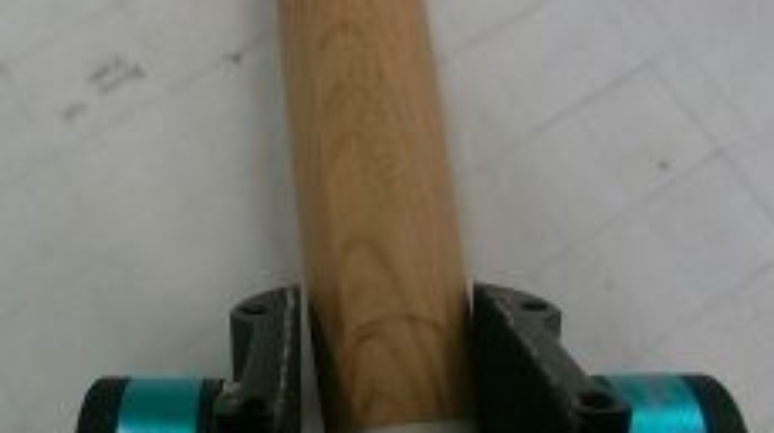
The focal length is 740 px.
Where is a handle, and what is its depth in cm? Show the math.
Pixel: (363, 99)
Edges: (299, 192), (447, 175)
Apparent span = sqrt((447 - 299)**2 + (192 - 175)**2) = 149 px
True span ~ 2.2 cm
Depth = focal length * true span / apparent span = 740 * 2.2 / 149 = 10.9 cm
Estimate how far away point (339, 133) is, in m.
0.11
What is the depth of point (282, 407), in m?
0.07
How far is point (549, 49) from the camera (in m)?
0.12
